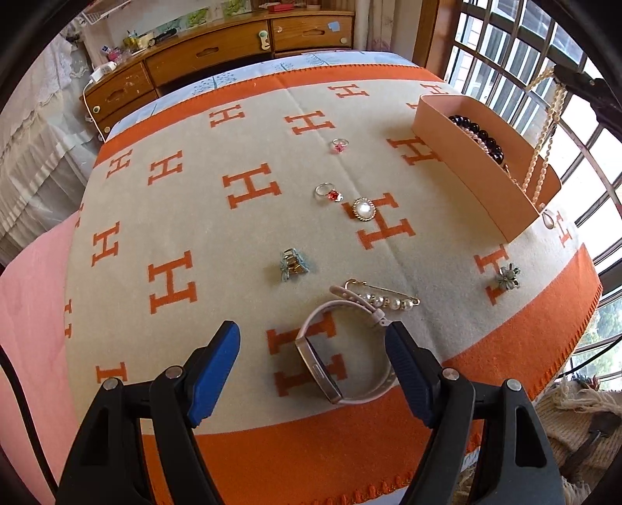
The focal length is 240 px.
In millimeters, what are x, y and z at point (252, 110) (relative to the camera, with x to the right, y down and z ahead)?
(-74, -197, 256)

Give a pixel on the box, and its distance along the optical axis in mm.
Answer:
[474,187], 186 mm

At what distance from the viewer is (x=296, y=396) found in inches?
5.24

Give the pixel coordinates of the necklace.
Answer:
[556, 103]

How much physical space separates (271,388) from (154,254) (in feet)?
0.48

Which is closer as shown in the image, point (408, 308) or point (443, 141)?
point (408, 308)

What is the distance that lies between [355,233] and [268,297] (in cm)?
7.9

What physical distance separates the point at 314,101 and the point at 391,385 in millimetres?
317

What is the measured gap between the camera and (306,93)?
0.27m

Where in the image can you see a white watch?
(331, 361)

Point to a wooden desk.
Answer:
[218, 58]

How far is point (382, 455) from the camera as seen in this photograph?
0.11 m

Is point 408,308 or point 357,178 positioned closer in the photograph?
point 408,308

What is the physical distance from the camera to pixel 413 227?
178 millimetres

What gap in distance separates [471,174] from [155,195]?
0.32 m

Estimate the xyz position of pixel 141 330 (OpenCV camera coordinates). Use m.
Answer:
(-0.134, 0.053, 0.151)

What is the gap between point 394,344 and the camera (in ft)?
0.33

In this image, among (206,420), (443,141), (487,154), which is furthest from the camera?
(443,141)

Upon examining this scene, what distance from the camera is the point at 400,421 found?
4.80 inches

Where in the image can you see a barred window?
(544, 47)

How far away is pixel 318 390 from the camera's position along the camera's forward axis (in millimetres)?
134

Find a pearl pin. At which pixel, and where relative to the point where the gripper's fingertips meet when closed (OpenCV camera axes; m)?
(380, 300), offset (0.047, -0.010, 0.022)

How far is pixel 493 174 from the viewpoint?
0.512 ft
